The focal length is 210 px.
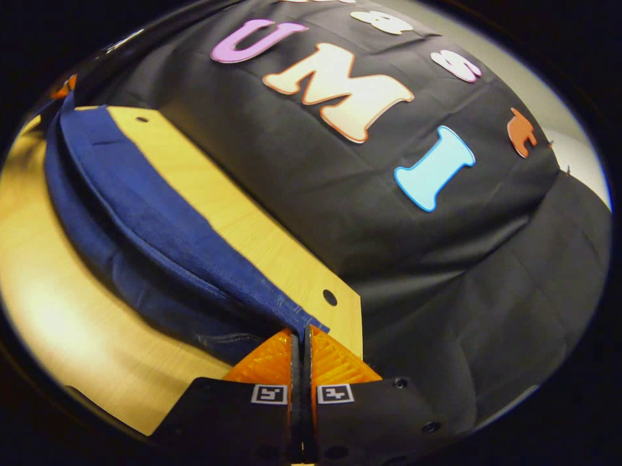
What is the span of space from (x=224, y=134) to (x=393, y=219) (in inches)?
23.31

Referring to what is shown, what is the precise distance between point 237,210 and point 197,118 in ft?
1.356

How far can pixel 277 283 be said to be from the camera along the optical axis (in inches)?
16.67

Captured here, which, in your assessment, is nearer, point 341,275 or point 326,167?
point 326,167

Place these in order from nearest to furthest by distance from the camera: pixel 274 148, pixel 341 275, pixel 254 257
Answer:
pixel 254 257 < pixel 274 148 < pixel 341 275

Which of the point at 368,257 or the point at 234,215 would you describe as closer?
the point at 234,215

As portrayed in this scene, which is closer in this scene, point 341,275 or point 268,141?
point 268,141

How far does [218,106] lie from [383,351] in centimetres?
121.4

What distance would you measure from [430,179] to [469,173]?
159 millimetres

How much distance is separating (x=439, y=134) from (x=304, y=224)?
0.530m

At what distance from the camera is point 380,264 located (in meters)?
0.658

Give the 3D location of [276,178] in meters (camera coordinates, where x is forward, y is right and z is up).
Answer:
(0.570, -0.097, 0.177)

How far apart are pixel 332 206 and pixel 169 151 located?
0.507 m

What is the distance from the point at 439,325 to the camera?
23.75 inches

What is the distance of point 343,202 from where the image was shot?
573mm

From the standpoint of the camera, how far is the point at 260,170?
565mm

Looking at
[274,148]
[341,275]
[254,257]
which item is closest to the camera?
[254,257]

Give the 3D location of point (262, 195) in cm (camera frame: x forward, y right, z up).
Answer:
(59.7, -14.3, 12.9)

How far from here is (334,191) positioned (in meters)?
0.564

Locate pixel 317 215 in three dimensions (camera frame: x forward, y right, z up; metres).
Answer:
(0.599, 0.018, 0.057)

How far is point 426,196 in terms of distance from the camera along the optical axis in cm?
53.0

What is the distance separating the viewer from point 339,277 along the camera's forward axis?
704mm

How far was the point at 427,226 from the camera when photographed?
0.563 meters
